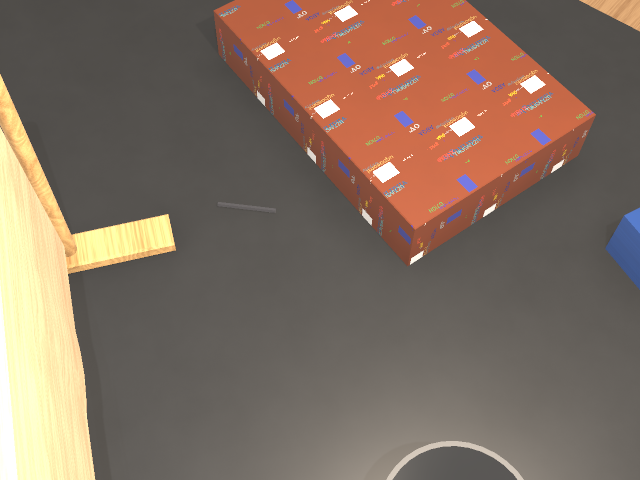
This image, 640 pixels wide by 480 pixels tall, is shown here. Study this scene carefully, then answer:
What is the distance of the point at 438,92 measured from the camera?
699 mm

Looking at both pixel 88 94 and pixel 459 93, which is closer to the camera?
pixel 459 93

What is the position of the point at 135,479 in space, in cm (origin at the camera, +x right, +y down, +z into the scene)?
(-12.6, 16.4, 58.8)

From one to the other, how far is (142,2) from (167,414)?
41.7cm

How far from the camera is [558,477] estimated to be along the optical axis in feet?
1.94

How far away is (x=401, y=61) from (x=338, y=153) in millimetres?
104

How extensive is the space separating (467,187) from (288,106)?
0.17 meters

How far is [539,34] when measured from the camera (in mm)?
812

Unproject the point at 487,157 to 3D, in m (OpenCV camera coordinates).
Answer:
(0.130, -0.064, 0.666)

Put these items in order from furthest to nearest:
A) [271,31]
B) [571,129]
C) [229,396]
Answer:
1. [271,31]
2. [571,129]
3. [229,396]

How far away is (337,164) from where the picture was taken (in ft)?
2.26

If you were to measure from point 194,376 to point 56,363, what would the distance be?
189 millimetres

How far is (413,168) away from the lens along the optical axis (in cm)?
65.9

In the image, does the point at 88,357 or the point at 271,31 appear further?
the point at 271,31

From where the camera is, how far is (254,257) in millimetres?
681

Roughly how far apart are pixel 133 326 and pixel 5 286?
0.883ft

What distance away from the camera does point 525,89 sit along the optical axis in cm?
70.2

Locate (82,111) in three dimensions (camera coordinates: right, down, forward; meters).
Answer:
(-0.208, -0.113, 0.756)

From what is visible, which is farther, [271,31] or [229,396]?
[271,31]

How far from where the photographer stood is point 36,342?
415 mm

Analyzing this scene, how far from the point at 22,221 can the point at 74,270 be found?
0.731 feet

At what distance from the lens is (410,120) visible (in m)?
0.68

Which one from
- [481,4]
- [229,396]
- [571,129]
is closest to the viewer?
[229,396]
